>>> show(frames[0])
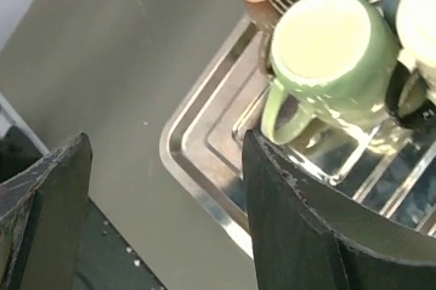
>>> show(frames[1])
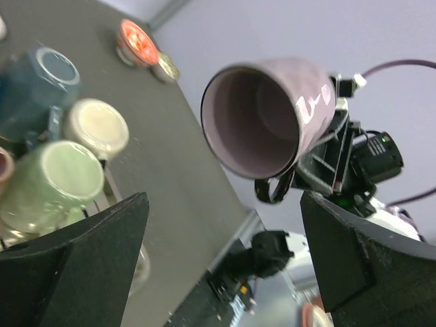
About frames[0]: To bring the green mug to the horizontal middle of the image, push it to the left.
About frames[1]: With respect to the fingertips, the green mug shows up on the left side of the frame.
